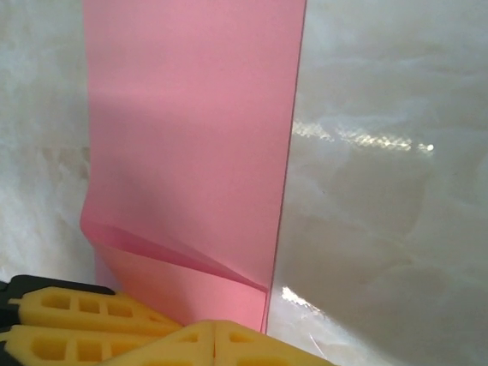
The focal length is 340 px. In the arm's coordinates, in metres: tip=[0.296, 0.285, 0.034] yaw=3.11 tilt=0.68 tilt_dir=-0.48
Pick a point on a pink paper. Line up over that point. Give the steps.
Pink paper: at (192, 77)
Spot straight below the gripper: (257, 305)
Offset right in the image ~ -0.023 m
Offset up in the image ~ 0.075 m
Image right, in the arm's axes = (cos(yaw), sin(yaw)) = (cos(3.11), sin(3.11)) = (-1.000, 0.032)
Image up, in the arm's axes = (-sin(yaw), cos(yaw)) = (-0.032, -1.000)
Move = offset right * image right + offset up * image up = -0.023 * (-1.000, 0.032) + 0.075 * (-0.032, -1.000) = (0.021, -0.076) m
Goal = tip + move = (0.296, 0.285) + (0.021, -0.076) = (0.317, 0.209) m
Length of the move = sqrt(0.021**2 + (-0.076)**2) = 0.079 m
Already lined up (within 0.02 m)? 0.079 >= 0.02, so no
